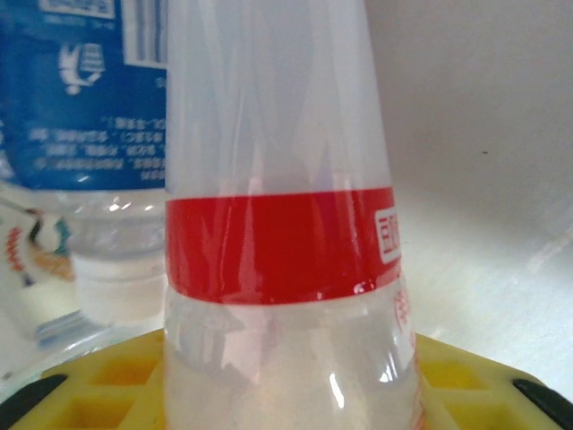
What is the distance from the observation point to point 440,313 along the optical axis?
0.107m

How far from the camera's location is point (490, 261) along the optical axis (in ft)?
0.324

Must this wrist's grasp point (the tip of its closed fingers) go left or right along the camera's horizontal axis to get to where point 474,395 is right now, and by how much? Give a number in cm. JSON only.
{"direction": "right", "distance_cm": 3.1}

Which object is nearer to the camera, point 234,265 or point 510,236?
point 234,265

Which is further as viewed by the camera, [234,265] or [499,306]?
[499,306]

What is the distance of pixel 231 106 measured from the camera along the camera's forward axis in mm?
57

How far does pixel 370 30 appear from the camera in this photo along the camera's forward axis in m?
0.097

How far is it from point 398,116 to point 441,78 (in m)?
0.014

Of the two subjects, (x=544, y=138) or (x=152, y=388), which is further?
(x=544, y=138)

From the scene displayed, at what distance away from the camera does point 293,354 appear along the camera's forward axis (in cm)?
5.2

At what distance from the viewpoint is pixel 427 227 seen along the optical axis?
103 millimetres

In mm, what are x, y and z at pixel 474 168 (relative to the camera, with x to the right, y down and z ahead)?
(52, -13, 95)

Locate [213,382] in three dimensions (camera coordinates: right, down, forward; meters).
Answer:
(-0.011, 0.025, 0.053)

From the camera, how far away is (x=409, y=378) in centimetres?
6.3

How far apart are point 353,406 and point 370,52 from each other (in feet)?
0.272

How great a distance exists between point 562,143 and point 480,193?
22 mm

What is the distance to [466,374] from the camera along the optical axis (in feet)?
0.217

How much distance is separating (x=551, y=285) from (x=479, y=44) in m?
0.067

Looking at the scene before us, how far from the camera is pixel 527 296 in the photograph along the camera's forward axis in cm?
9.7

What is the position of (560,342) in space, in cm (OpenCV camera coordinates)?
(7.6, 3.5, 9.6)

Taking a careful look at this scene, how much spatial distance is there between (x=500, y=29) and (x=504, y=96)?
0.053ft

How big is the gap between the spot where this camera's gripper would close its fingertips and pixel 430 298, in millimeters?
46

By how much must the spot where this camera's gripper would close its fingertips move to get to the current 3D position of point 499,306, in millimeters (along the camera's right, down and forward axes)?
(60, -7, 6)
